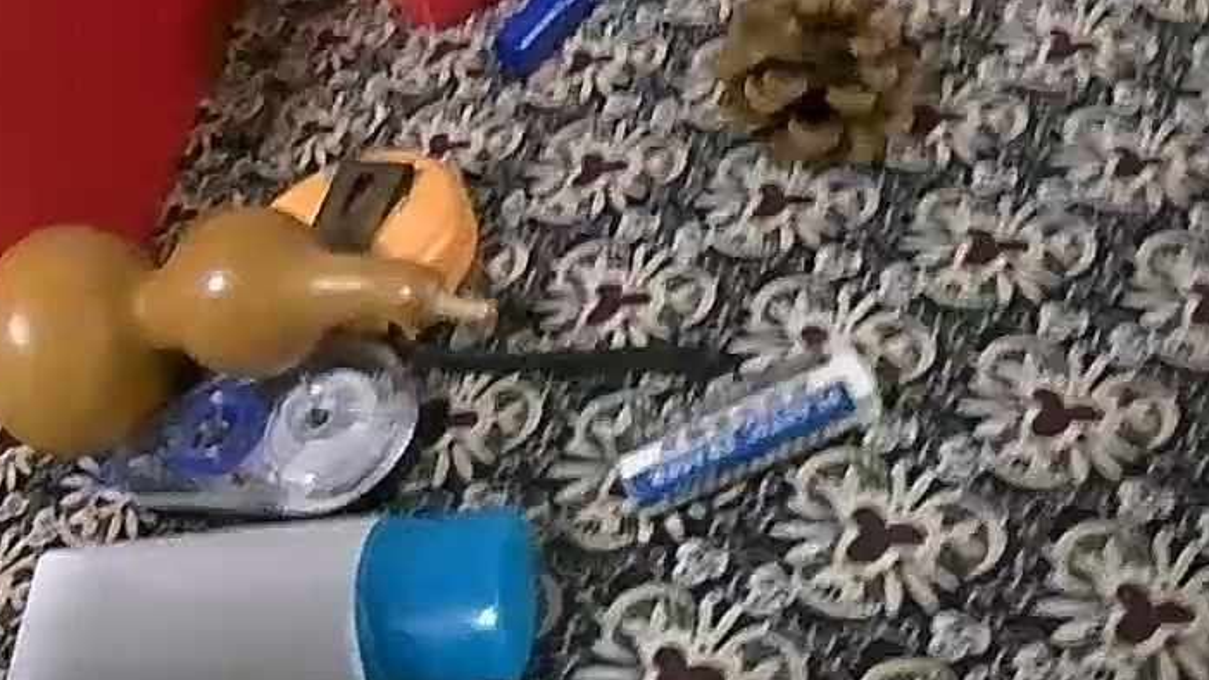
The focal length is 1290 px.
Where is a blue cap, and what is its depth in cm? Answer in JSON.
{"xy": [451, 603], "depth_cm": 23.7}
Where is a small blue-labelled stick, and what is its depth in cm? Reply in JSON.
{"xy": [751, 428], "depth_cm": 26.3}
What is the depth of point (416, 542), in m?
0.245
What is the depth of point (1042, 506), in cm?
25.6
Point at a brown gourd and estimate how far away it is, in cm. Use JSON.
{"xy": [152, 325], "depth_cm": 27.3}
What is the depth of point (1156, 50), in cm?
33.6
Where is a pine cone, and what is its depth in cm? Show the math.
Location: (816, 81)
Edge pixels: (731, 11), (911, 127)
Size in the image = √((911 − 731)² + (127 − 11)²) = 214 px
Actual size ≈ 5.4 cm
Depth = focal length × actual size / size in the image = 1290 × 5.4 / 214 = 32.6 cm
